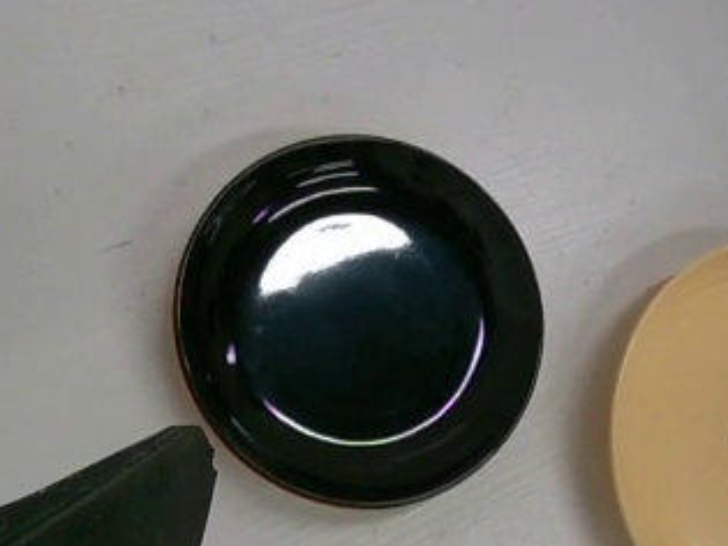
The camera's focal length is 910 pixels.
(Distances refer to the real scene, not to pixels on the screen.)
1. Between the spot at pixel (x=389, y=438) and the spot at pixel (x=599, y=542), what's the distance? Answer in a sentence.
That's roughly 111 millimeters.
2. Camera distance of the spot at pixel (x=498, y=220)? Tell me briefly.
Close to 390 millimeters.
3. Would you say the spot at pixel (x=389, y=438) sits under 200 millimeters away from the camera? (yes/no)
No
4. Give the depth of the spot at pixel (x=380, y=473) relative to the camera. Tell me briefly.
Maybe 362 millimeters.
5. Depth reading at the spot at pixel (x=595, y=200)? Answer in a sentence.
The spot at pixel (x=595, y=200) sits about 431 millimeters away.
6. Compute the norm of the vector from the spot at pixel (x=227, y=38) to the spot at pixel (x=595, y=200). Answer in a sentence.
I'd say 181 millimeters.
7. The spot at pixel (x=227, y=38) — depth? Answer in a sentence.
The depth is 409 millimeters.
